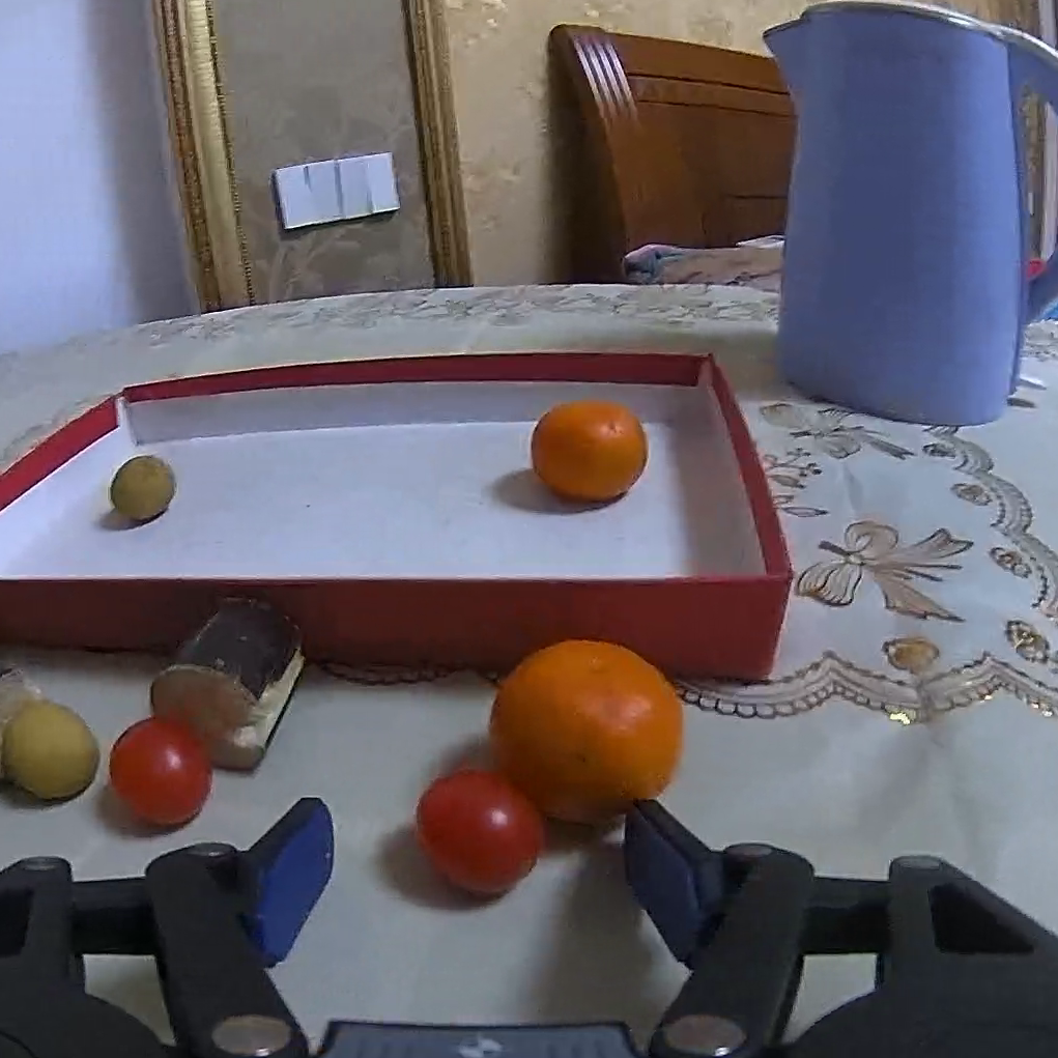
Prompt: Farther one, the red tomato seen at (479, 827) or the tan round fruit seen at (53, 756)? Return JSON.
Response: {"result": "tan round fruit"}

Prompt: Please work out how wide the red tomato seen at (479, 827) is. In inches, please. Return JSON.
Response: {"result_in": 1.0}

Prompt: Which is closest to the camera between the orange seen at (582, 723) and the blue jug? Return JSON.
Response: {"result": "orange"}

Prompt: Using depth, how far is the blue jug seen at (911, 293) from the red tomato seen at (479, 827) (inches)? Return JSON.
Response: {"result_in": 13.8}

